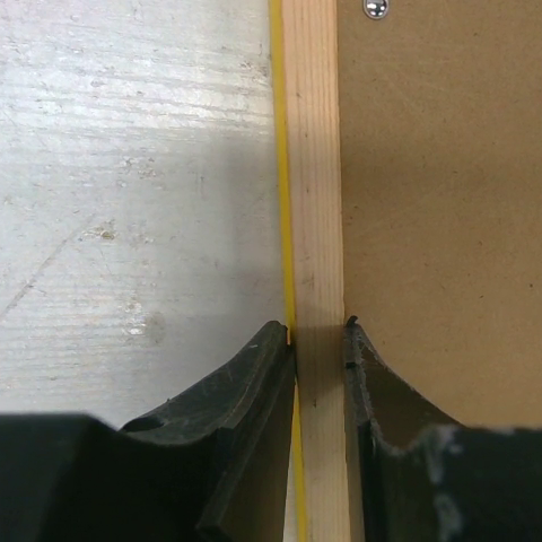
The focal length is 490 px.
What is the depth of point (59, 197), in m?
0.137
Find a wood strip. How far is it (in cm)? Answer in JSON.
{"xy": [309, 59], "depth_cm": 13.2}
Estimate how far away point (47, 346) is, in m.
0.144
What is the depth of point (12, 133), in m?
0.131
